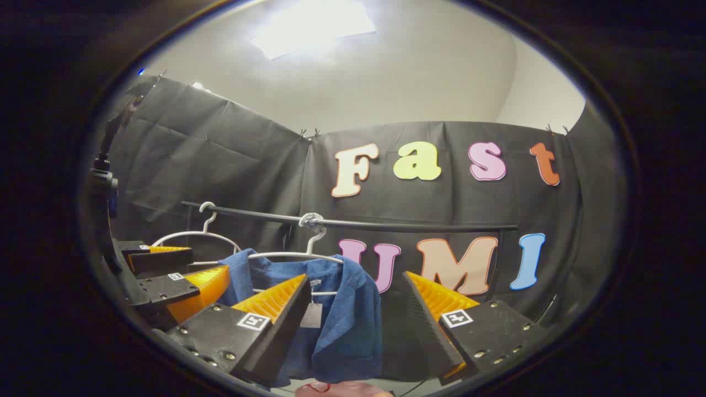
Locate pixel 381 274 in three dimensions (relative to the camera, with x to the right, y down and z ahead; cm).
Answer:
(12.2, 35.1, 70.0)

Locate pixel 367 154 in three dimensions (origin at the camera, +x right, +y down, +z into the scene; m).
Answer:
(0.079, -0.310, 0.962)

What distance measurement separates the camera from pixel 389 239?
743 millimetres

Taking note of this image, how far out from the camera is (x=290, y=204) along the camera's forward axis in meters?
0.976

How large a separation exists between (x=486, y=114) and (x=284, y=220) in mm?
1278

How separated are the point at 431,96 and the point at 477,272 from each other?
3.967 feet

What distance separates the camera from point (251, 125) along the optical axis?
2.756ft

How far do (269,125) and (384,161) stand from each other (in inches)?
31.09

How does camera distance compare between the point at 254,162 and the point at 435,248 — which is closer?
the point at 435,248

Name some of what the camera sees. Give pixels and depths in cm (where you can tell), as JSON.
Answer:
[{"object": "empty hanger", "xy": [185, 233]}, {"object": "rail", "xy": [386, 225], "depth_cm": 34.7}]

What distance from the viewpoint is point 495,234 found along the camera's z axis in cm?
54.2

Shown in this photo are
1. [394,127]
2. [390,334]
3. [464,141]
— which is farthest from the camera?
[394,127]

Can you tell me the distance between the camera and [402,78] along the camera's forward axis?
3.046ft

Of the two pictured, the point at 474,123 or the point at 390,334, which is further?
the point at 474,123

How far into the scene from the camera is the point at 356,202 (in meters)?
0.880

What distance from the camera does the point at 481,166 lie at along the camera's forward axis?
0.664 m

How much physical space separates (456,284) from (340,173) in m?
0.878

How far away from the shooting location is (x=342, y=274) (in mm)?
347
